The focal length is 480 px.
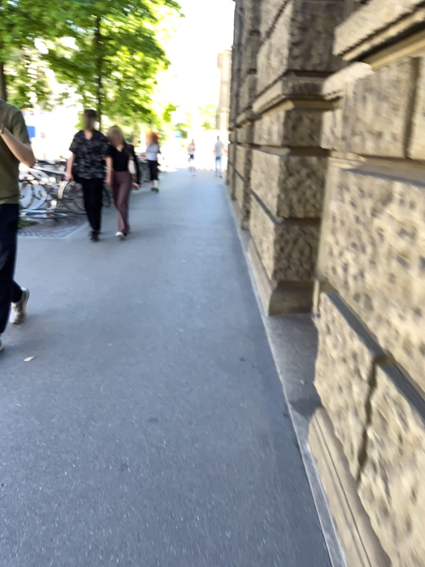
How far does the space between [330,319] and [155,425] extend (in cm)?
106

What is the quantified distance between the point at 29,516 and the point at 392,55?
2071mm

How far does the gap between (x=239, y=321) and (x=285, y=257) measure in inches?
24.5

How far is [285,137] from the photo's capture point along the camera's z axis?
3.52m

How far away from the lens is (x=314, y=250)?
3.64m

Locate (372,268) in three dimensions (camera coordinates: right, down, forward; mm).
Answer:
(476, -41, 1428)

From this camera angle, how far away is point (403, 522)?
3.82ft

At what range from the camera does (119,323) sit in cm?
367

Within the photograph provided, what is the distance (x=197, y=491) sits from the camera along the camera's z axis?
6.33 ft

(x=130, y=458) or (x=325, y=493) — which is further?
(x=130, y=458)

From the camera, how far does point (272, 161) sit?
4.48 metres

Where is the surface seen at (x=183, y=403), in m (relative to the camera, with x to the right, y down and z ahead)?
(-0.16, 0.66, 2.58)

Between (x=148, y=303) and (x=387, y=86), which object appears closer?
(x=387, y=86)

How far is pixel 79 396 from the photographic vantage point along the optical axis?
2.62 meters

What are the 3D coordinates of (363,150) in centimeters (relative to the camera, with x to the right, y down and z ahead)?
(48, -42, 153)

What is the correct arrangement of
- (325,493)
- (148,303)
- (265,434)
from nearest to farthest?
1. (325,493)
2. (265,434)
3. (148,303)

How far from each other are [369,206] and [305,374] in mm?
1631

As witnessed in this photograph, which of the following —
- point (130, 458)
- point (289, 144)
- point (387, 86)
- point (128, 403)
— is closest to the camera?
point (387, 86)

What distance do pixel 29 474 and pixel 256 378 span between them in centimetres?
135

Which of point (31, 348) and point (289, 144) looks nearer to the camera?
point (31, 348)

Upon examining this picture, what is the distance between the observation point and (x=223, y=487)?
196cm

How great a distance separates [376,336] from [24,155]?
8.03 feet

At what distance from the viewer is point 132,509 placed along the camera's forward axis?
6.01 ft
